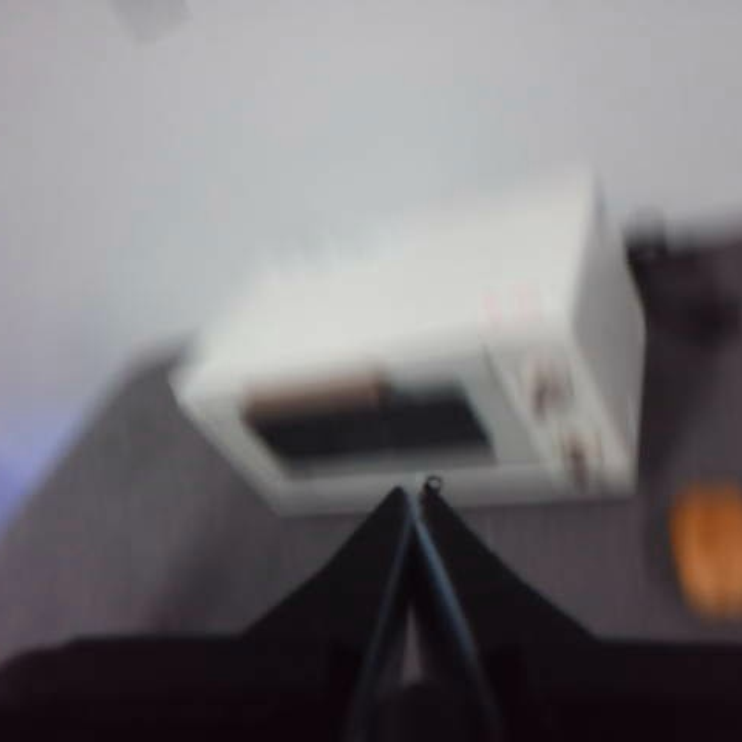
Scanning the photo from right to left, which object comes up first: the potato @ (724, 547) or the oven @ (427, 385)?
a: the potato
b: the oven

a

If the image's left-right axis were reversed, which side of the oven @ (427, 385) would the potato @ (724, 547) be on: left or right?
a: right
b: left

b

